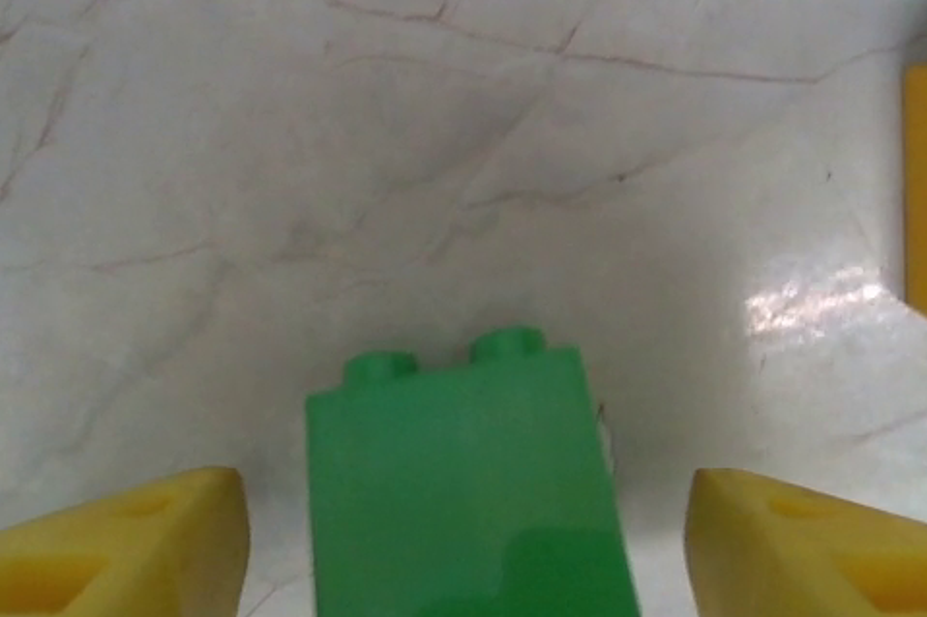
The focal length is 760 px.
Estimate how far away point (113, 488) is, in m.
0.102
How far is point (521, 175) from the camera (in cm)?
9.2
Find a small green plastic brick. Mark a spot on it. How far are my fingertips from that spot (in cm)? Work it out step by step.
Where the fingertips would meet: at (467, 510), depth ≈ 9.3 cm
Small green plastic brick: at (465, 515), depth ≈ 8.0 cm
Ahead = object depth - fingertip depth = 8.0 - 9.3 = -1.3 cm
Right of the fingertips ≈ 0.0 cm
Down from the fingertips ≈ -0.4 cm
Distance = √(ahead² + right² + down²) = √((-1.3)² + 0.0² + (-0.4)²) = 1.4 cm
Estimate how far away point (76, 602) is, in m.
0.061
